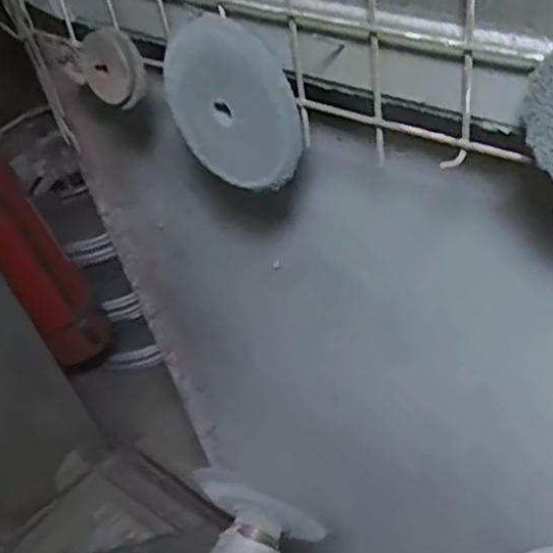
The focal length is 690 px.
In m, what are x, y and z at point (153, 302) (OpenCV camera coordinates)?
(-0.142, 0.030, 0.818)

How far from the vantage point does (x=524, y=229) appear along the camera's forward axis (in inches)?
17.20

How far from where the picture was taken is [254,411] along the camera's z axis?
88.5 cm

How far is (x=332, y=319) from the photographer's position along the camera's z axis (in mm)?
652

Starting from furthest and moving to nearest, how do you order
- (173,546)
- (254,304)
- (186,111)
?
1. (173,546)
2. (254,304)
3. (186,111)

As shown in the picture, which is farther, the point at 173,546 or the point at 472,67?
the point at 173,546

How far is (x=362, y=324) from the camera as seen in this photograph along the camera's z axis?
0.637 metres

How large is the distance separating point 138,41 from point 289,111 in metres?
0.148

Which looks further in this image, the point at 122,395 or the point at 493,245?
the point at 122,395

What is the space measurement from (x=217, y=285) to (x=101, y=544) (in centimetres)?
93.4

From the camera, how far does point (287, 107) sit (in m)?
0.418

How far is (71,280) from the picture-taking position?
4.969 ft

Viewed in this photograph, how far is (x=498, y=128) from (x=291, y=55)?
0.418 feet

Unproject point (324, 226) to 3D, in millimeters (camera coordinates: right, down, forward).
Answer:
(40, -41, 572)

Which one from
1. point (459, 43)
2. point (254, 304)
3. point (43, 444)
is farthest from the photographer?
point (43, 444)

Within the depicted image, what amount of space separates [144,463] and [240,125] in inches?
47.85

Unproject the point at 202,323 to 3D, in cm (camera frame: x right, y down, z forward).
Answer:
(-8.6, 5.5, 81.9)

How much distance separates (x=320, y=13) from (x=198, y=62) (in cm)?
9.1

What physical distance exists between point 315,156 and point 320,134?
0.085 feet

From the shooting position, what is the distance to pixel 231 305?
29.37 inches

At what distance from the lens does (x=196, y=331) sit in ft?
2.754

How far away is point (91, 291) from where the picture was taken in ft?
5.104

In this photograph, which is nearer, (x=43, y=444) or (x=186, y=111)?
(x=186, y=111)
